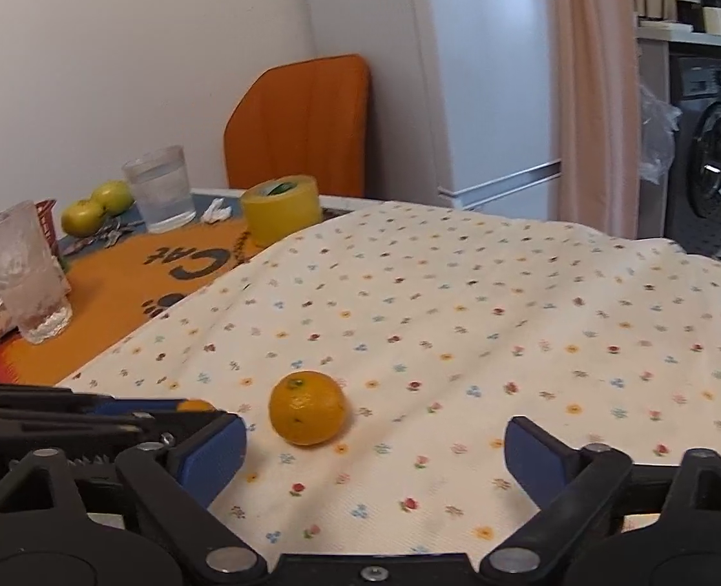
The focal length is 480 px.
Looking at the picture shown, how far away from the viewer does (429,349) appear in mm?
293

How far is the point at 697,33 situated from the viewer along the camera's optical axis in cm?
106.7

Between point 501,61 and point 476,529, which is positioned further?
point 501,61

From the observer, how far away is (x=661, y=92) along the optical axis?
1131 millimetres

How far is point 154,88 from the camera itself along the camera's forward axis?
1.079 meters

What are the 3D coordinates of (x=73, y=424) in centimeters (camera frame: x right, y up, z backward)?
(-9.2, -4.1, -13.1)

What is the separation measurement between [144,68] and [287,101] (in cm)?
38.9

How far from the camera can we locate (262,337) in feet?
1.095

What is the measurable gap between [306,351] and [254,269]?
12.3cm

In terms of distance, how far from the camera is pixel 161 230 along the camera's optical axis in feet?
1.977

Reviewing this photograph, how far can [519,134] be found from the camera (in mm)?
965

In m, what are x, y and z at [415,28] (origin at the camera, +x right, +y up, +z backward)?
(0.100, 0.506, -0.818)

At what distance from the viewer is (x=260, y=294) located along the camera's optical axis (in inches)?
14.26

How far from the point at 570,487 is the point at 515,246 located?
341 millimetres

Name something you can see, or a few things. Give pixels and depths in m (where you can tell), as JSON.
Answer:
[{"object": "small orange", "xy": [196, 404]}, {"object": "orange chair", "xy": [300, 122], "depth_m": 1.124}]

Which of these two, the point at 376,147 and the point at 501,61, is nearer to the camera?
the point at 501,61

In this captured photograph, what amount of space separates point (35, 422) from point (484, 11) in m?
0.969

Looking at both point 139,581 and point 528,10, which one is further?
point 528,10
